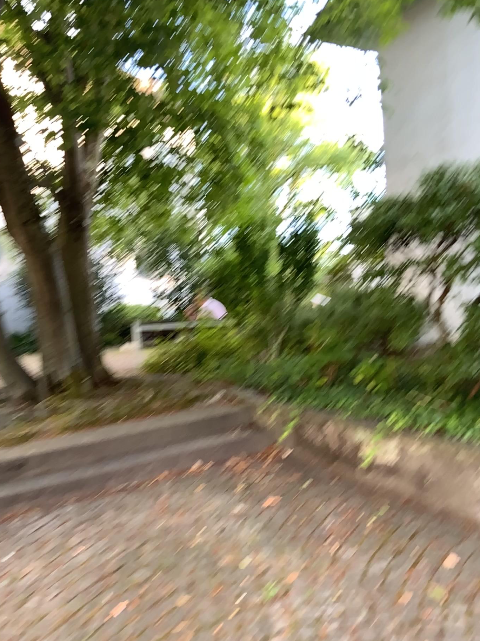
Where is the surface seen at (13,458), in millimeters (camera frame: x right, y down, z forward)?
(-1565, 952, 3856)

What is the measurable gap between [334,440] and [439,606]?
2.09 m

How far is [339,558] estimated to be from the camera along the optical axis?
251 centimetres

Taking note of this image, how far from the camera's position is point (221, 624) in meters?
2.11

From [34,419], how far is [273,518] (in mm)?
2543

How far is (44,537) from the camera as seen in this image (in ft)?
9.94

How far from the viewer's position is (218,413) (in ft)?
15.3

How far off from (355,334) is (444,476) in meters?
1.69

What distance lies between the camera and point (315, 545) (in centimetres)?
265

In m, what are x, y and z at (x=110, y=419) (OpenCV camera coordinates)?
(-1.06, 0.81, 4.60)

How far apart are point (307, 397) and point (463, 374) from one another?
1334mm

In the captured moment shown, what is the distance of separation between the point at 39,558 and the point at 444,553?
193cm

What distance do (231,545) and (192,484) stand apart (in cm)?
90

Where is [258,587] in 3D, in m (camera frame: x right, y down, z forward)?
(0.08, 1.11, 2.34)

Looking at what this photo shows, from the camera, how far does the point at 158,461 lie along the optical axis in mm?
4015

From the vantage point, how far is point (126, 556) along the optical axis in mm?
2741

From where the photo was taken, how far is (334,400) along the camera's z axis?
13.6 ft

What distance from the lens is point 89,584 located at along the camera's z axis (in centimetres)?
250
